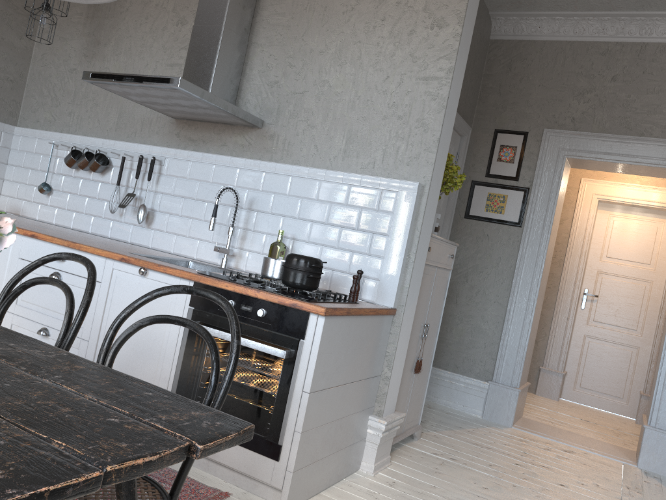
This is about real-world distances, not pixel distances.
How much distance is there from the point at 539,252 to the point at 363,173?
208 cm

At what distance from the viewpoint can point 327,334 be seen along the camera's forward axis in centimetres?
238

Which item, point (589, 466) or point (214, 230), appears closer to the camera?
point (214, 230)

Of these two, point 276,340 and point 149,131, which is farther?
point 149,131

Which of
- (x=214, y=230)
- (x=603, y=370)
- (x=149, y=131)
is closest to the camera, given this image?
(x=214, y=230)

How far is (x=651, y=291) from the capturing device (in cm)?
602

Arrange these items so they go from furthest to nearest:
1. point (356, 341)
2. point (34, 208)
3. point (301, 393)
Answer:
point (34, 208) > point (356, 341) > point (301, 393)

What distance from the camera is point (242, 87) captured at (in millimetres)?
3577

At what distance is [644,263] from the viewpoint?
19.9ft

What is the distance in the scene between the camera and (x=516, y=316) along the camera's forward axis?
15.2 feet

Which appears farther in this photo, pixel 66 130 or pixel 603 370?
pixel 603 370

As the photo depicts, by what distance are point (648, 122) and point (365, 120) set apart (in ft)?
8.16

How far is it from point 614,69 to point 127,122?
12.1ft

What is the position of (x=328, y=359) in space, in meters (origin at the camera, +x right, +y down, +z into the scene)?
(-0.13, 0.46, 2.42)

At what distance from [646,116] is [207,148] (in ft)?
10.7

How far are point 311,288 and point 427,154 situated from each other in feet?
3.27

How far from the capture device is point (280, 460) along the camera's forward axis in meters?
2.35

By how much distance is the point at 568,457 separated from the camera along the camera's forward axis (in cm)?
403

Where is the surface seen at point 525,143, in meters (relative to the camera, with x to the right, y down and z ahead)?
(1.38, -0.88, 4.75)

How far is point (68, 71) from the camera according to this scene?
4.29 m

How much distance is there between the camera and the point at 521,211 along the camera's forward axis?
15.5 ft

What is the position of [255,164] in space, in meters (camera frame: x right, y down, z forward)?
(-0.61, -0.51, 3.42)

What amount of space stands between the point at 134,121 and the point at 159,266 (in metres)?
1.68
